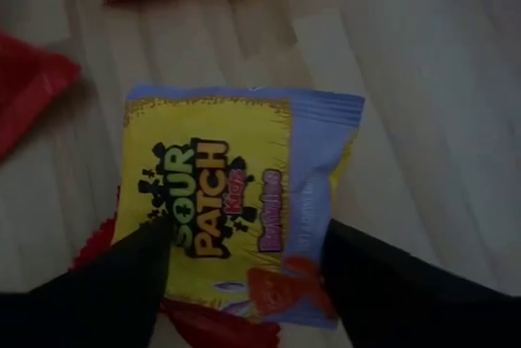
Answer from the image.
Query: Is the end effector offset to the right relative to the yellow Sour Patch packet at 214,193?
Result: Yes
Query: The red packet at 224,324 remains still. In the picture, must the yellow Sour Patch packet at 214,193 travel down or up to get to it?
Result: Down
